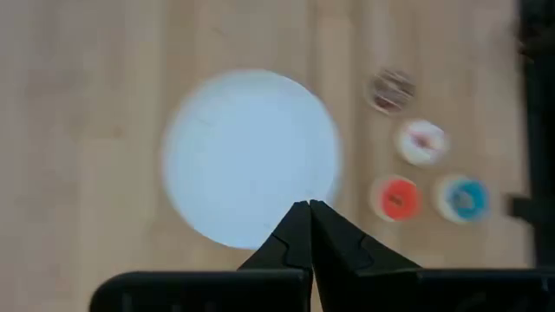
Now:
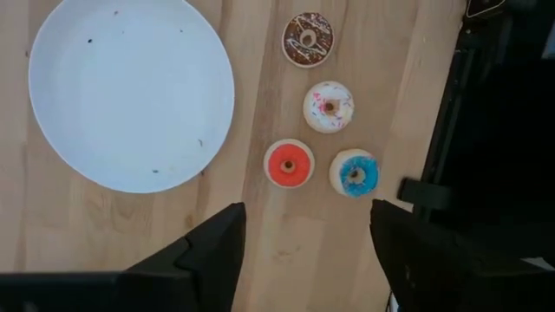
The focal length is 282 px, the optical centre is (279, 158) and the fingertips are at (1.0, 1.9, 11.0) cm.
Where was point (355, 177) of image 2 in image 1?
[462, 201]
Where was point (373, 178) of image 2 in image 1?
[483, 201]
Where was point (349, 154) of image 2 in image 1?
[449, 180]
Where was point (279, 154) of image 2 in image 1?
[385, 192]
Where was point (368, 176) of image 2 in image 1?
[477, 199]
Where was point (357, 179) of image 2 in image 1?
[467, 203]
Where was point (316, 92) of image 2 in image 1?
[408, 130]
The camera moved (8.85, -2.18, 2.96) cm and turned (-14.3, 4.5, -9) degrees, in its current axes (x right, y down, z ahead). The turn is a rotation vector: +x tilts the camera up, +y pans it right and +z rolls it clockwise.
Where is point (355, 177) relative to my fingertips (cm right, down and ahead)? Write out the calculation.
Match in image 1: (462, 201)
Lens distortion: small
Corrected for the turn = (462, 201) rotated by (14.3, -4.5, 9) degrees = (426, 155)
Parallax in x = 426 − 355 = 71 px
Pixels from centre = 426 − 279 = 147 px
Depth = (focal length × move right − pixels from centre × move ahead) / parallax = (282 × 8.85 − 147 × 2.96) / 71 = (2495.7 − 435.12) / 71 = 2060.58 / 71 = 29.0 cm
Right of the camera = (x − centre x) × depth / focal length = (355 − 279) × 29.0 / 282 = 7.8 cm
Down from the camera = (y − centre y) × depth / focal length = (177 − 158) × 29.0 / 282 = 2.0 cm
From the fingertips = (right, down, depth) − fingertips = (7.8, 2.0, 29.0) − (1.0, 1.9, 11.0) = (6.8, 0.1, 18.0) cm
If I closed now, would that point be between the fingertips? no
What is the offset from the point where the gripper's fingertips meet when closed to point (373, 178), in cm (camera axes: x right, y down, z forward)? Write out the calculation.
Match in image 1: (483, 201)
Lens distortion: small
Corrected for the turn = (483, 201) rotated by (14.3, -4.5, 9) degrees = (444, 158)
Parallax in x = 444 − 373 = 71 px
Pixels from centre = 444 − 279 = 165 px
Depth = (focal length × move right − pixels from centre × move ahead) / parallax = (282 × 8.85 − 165 × 2.96) / 71 = (2495.7 − 488.4) / 71 = 2007.3 / 71 = 28.3 cm
Right of the camera = (x − centre x) × depth / focal length = (373 − 279) × 28.3 / 282 = 9.4 cm
Down from the camera = (y − centre y) × depth / focal length = (178 − 158) × 28.3 / 282 = 2.0 cm
From the fingertips = (right, down, depth) − fingertips = (9.4, 2.0, 28.3) − (1.0, 1.9, 11.0) = (8.4, 0.1, 17.3) cm
If I closed now, would that point be between the fingertips? no
